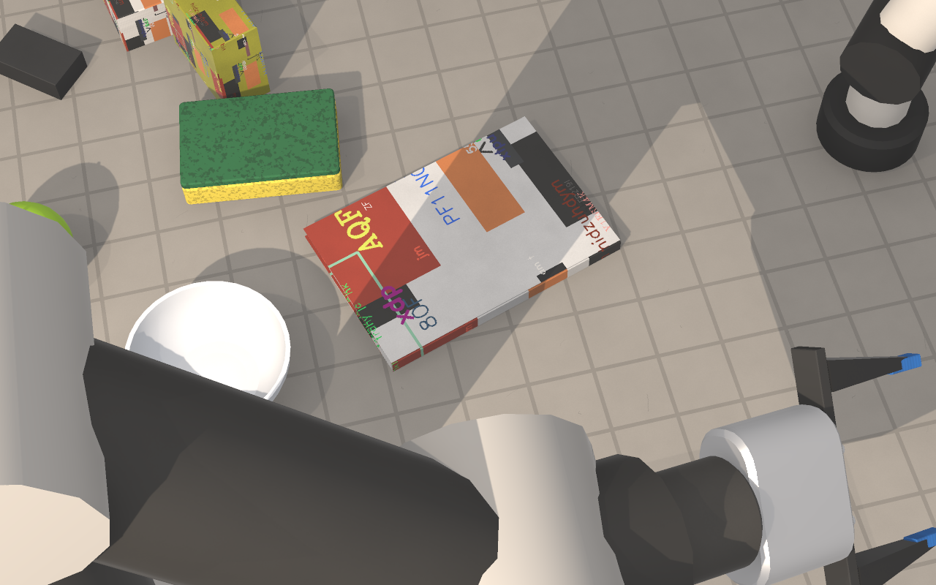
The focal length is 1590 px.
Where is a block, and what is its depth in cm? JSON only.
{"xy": [40, 61], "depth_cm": 113.8}
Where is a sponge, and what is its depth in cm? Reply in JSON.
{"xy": [259, 146], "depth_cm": 108.7}
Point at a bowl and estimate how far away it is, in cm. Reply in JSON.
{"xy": [217, 336], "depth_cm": 103.7}
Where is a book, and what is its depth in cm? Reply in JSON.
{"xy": [460, 242], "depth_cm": 106.4}
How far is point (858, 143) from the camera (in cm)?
107.2
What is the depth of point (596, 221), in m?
1.070
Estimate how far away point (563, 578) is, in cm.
62.3
